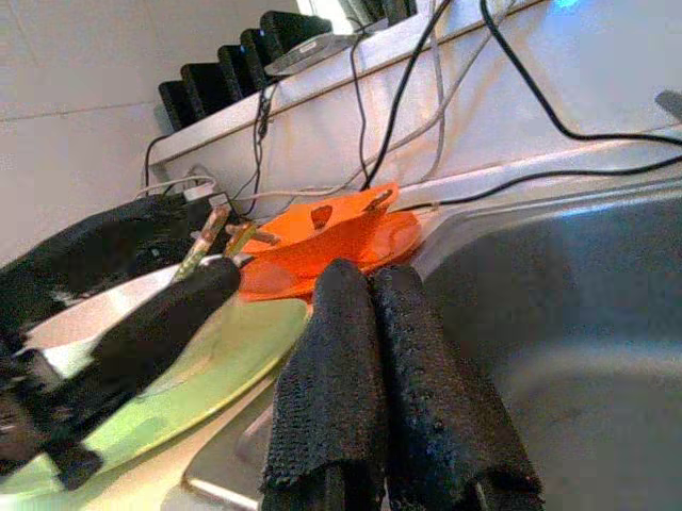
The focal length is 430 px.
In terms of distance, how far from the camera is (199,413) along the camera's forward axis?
0.769ft

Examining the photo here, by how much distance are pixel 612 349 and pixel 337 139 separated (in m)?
0.433

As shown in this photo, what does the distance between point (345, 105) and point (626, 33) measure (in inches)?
13.00

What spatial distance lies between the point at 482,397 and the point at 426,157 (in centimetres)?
52.4

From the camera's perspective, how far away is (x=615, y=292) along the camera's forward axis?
1.343ft

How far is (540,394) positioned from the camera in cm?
42.0

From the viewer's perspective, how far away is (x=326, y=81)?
58.7 cm

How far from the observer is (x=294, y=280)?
422 millimetres

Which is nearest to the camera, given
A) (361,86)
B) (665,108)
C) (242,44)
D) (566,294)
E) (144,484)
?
(144,484)

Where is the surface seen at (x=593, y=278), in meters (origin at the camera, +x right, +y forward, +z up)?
(0.249, 0.414, -0.028)

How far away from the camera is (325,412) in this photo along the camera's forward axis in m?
0.058

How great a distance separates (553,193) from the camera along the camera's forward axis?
46.2cm

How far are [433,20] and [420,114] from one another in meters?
0.110

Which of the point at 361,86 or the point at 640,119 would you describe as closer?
the point at 640,119

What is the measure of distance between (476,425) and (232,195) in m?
0.794

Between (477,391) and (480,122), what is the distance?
50.6 centimetres

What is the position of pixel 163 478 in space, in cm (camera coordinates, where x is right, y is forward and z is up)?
(-8.5, 20.7, -11.1)

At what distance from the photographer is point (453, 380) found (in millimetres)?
63

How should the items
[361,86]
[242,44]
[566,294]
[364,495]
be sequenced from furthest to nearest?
[242,44], [361,86], [566,294], [364,495]

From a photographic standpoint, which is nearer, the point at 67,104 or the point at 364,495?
the point at 364,495

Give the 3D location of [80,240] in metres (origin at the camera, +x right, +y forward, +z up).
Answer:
(-0.109, 0.180, 0.004)

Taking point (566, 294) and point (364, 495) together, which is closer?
point (364, 495)

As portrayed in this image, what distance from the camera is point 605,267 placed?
1.334 feet
